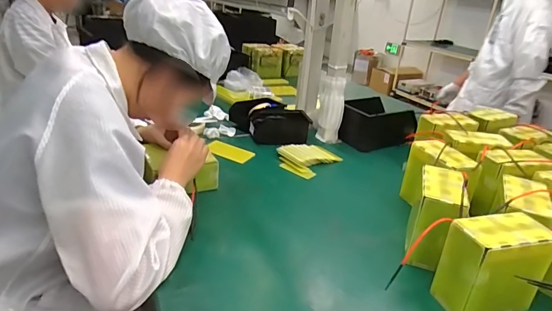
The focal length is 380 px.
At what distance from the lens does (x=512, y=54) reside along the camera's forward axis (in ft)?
5.259

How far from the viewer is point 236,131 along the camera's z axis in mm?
1172

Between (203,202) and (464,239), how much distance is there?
498 mm

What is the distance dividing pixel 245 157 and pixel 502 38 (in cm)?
128.8

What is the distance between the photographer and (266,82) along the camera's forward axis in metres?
1.971

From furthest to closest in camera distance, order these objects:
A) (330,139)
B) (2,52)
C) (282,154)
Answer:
(2,52), (330,139), (282,154)

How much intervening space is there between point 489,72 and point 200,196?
1.479 metres

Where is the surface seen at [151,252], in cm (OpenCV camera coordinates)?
(-19.0, 14.8, 58.0)

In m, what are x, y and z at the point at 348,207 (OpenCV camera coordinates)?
(0.166, 0.120, 0.868)

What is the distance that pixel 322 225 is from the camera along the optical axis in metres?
0.794

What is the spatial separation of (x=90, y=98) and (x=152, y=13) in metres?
0.203

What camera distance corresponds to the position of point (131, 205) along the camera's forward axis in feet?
1.926

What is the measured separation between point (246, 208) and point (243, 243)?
0.116 meters

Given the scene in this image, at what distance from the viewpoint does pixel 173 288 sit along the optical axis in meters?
0.591

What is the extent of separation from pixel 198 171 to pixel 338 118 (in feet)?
1.685

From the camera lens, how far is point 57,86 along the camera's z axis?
62.1 cm

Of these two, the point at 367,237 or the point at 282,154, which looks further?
the point at 282,154

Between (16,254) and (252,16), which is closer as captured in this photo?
(16,254)

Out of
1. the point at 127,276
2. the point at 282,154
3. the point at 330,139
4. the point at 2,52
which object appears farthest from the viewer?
the point at 2,52

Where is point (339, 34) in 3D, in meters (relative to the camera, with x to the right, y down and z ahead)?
(0.180, -0.343, 1.076)

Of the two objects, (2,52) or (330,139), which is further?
(2,52)

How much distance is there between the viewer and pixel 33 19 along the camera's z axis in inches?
54.94

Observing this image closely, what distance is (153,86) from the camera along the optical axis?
75.7 centimetres
